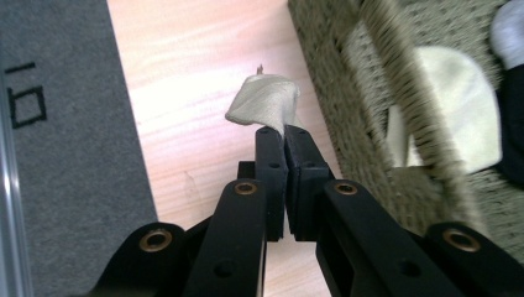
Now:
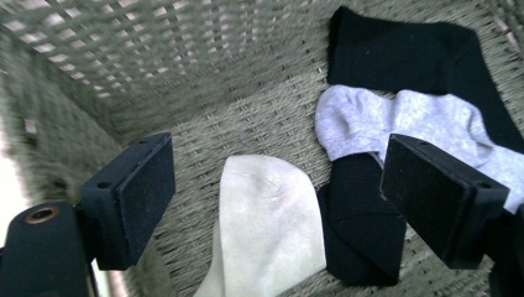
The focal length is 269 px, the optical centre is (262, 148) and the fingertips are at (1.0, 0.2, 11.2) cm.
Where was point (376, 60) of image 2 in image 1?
out of view
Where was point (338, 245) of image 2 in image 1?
[507, 147]
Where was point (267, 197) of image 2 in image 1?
[460, 79]
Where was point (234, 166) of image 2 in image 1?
[427, 55]
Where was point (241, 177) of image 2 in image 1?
[435, 62]
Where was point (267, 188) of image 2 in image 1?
[460, 73]
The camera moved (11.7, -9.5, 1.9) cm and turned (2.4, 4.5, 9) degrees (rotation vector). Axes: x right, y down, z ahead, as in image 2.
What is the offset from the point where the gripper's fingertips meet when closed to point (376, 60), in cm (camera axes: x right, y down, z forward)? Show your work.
Same point in image 1: out of view, so can't triangulate
Depth by eye ~ 24.2 cm
Right of the camera = (x - centre x) * depth / focal length = (376 - 262) * 24.2 / 269 = 10.3 cm
Down from the camera = (y - centre y) * depth / focal length = (60 - 148) * 24.2 / 269 = -7.9 cm
Offset = (right, down, depth) - fingertips = (10.3, -7.9, 24.2) - (1.0, 0.2, 11.2) = (9.3, -8.1, 13.0) cm
Would the fingertips close on that exact spot? no
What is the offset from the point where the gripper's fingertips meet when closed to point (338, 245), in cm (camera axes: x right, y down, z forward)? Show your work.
Same point in image 1: (507, 147)
Lens distortion: small
Without the rotation = (507, 147) rotated by (-2.4, -4.5, -9) degrees = (468, 124)
Shift in x = 468 - 338 = 130 px
Pixels from centre = 468 - 262 = 206 px
Depth = (focal length * move right - pixels from centre * move ahead) / shift = (269 * 11.7 - 206 * 1.9) / 130 = (3147.3 - 391.4) / 130 = 2755.9 / 130 = 21.2 cm
Right of the camera = (x - centre x) * depth / focal length = (338 - 262) * 21.2 / 269 = 6.0 cm
Down from the camera = (y - centre y) * depth / focal length = (245 - 148) * 21.2 / 269 = 7.6 cm
Offset = (right, down, depth) - fingertips = (6.0, 7.6, 21.2) - (1.0, 0.2, 11.2) = (5.0, 7.4, 10.0) cm
Would the fingertips close on that exact spot? no
